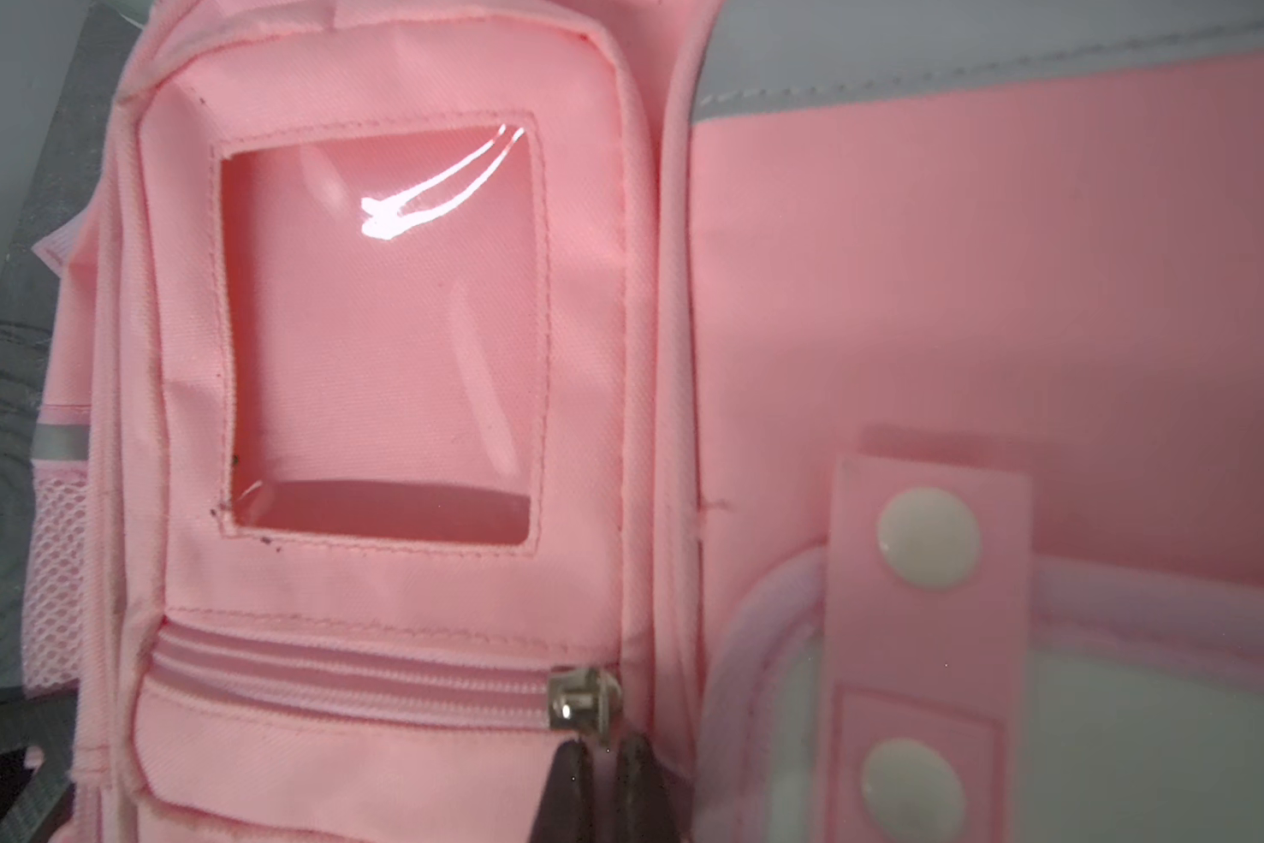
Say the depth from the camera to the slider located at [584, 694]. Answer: 8.8 centimeters, roughly.
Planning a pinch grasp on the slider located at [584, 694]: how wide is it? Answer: 1.2 centimeters wide.
